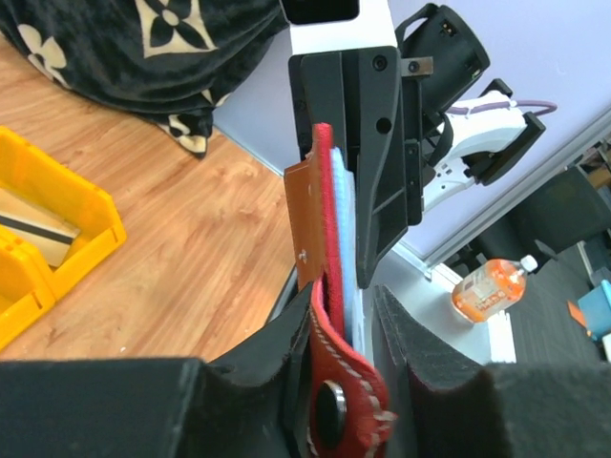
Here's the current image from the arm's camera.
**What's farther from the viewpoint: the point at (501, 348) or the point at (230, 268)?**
the point at (501, 348)

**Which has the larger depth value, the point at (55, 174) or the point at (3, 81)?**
the point at (3, 81)

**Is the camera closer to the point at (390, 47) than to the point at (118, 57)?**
yes

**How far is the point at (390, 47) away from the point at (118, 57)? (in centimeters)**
57.8 centimeters

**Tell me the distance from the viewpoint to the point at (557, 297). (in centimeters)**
348.8 centimeters

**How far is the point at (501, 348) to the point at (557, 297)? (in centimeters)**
313.5 centimeters

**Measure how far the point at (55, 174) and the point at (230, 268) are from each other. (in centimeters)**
26.2 centimeters

